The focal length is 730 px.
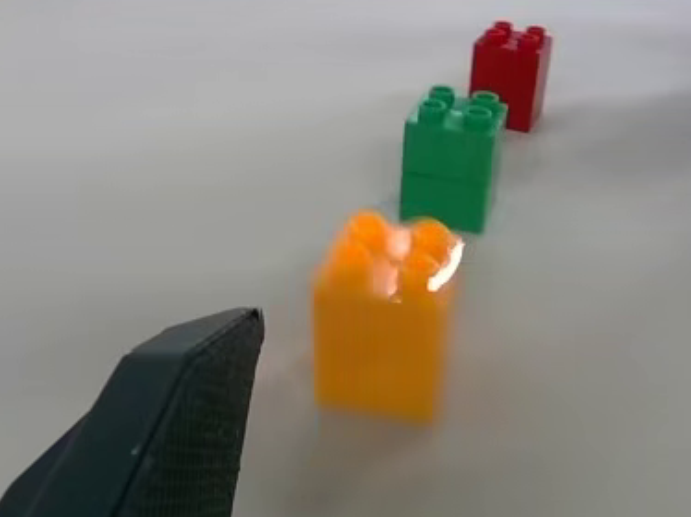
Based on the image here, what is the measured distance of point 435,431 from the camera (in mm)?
183

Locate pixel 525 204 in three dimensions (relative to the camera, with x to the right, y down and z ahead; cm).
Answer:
(7.2, -2.2, 28.6)

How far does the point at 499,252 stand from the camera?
0.845 ft

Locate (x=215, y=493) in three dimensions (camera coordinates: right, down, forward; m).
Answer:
(-0.014, 0.026, 0.082)

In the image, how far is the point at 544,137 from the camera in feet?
1.106

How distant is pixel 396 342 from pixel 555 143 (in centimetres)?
19.5

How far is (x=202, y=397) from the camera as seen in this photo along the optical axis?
7.9 centimetres

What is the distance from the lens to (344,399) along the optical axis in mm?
189

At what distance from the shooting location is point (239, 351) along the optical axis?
9.4 centimetres

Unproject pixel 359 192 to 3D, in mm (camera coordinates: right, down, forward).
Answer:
(6, -26, 296)

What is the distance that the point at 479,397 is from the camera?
0.630 ft

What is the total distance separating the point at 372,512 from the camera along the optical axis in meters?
0.161

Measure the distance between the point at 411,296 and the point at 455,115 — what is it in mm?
114

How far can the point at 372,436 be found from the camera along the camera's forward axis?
0.597 ft
